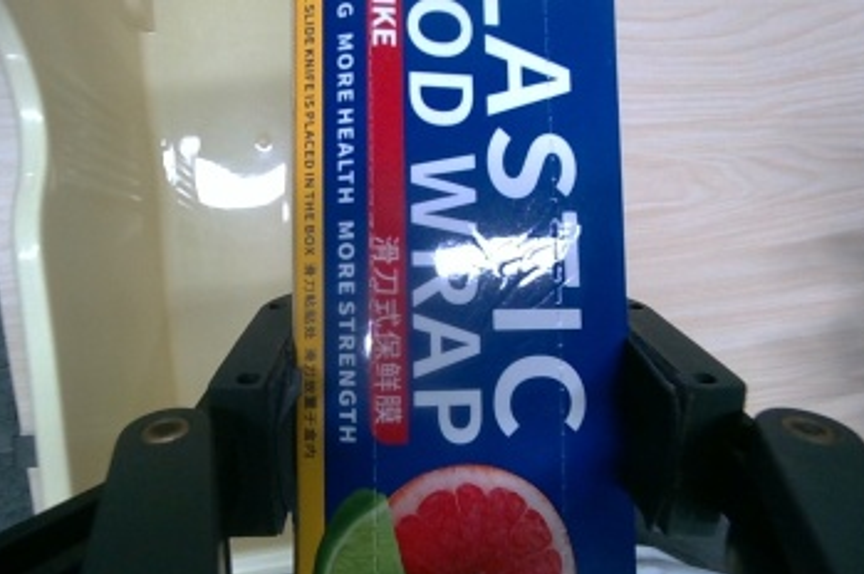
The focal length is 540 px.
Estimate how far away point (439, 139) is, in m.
0.086
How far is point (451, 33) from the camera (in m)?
0.087
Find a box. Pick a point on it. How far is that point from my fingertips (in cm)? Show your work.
Where the fingertips would meet: at (442, 332), depth: about 11.4 cm
Box: at (459, 261), depth: about 8.4 cm
Ahead = object depth - fingertip depth = 8.4 - 11.4 = -3.0 cm
Right of the fingertips: about 0.0 cm
Down from the fingertips: about -1.3 cm
Total distance = sqrt(ahead^2 + right^2 + down^2) = sqrt((-3.0)^2 + 0.0^2 + (-1.3)^2) = 3.3 cm
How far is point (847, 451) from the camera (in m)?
0.062
